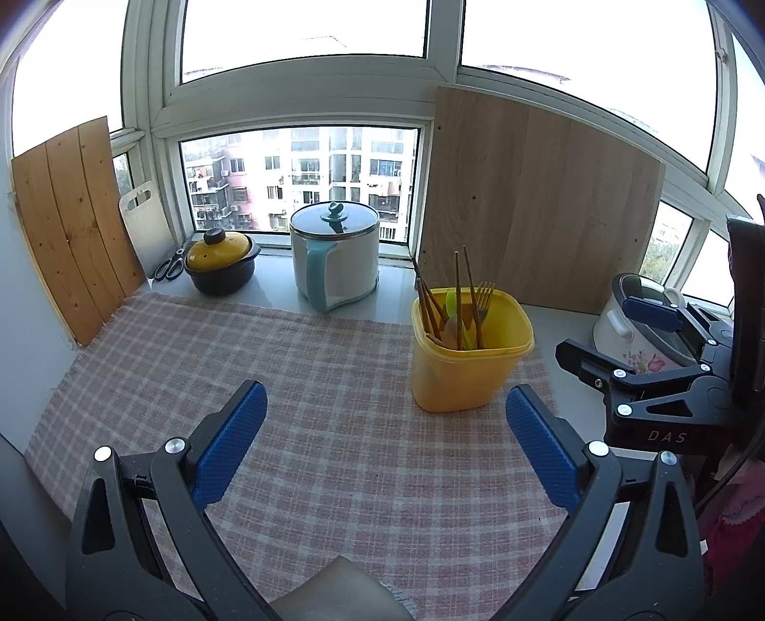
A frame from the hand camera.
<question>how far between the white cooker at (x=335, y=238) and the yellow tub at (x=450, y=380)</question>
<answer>approx. 285 mm</answer>
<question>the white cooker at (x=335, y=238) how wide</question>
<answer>approx. 158 mm</answer>
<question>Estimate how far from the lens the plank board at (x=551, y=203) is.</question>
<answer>approx. 489 mm</answer>
